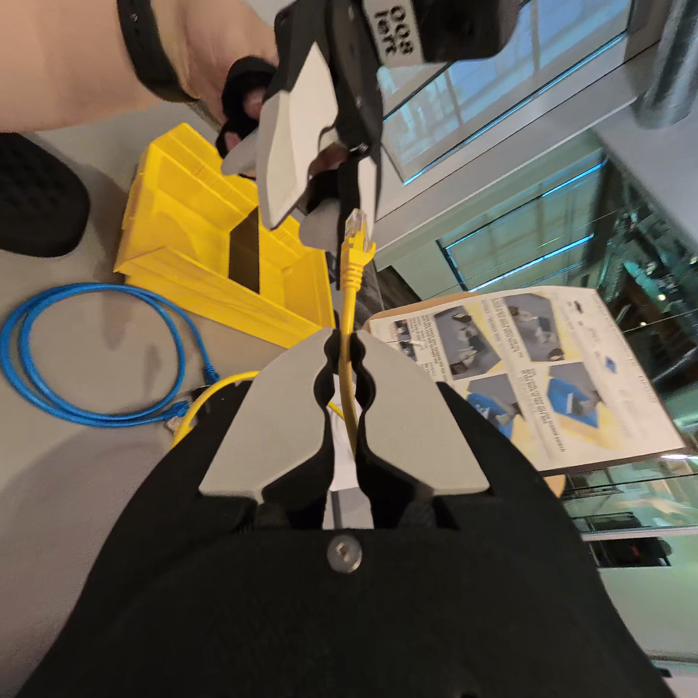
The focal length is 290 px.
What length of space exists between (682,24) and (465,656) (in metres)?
3.457

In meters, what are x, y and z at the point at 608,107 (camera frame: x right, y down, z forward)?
(2.221, -2.066, 2.508)

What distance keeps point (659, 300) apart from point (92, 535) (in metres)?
5.048

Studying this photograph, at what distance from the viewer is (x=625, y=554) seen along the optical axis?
3.891 metres

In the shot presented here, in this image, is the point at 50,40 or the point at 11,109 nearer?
the point at 50,40

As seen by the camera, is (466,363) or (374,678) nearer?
(374,678)

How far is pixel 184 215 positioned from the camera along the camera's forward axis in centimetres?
44.7

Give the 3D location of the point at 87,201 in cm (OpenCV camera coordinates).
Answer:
(-28.8, -16.2, 32.2)

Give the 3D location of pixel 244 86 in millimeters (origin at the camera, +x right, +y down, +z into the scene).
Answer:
(-53, -134, 150)

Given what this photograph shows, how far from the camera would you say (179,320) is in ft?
1.247

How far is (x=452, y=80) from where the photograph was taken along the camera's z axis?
2523mm

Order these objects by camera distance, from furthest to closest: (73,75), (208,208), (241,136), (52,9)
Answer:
(208,208)
(73,75)
(52,9)
(241,136)

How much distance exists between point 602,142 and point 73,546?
3979 millimetres

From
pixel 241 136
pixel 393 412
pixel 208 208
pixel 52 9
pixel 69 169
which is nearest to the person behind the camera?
pixel 393 412

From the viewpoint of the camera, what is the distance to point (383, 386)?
0.093 metres

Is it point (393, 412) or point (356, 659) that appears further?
point (393, 412)

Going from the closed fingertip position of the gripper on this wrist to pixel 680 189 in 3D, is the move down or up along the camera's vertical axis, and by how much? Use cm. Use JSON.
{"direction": "up", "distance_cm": 118.5}

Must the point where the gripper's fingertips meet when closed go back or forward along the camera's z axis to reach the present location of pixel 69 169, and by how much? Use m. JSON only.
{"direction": "forward", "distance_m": 0.168}

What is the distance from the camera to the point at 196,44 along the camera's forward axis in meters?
0.182

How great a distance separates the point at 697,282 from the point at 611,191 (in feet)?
5.675

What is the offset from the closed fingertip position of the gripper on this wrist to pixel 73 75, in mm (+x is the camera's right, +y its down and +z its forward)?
(-195, -188, 63)

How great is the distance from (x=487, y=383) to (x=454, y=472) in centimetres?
42.6

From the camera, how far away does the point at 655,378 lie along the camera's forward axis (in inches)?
177.09

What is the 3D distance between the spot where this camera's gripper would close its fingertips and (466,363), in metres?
0.376

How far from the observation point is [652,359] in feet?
16.062

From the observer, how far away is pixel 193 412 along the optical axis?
1.001 feet

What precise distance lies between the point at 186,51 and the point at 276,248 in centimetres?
37.0
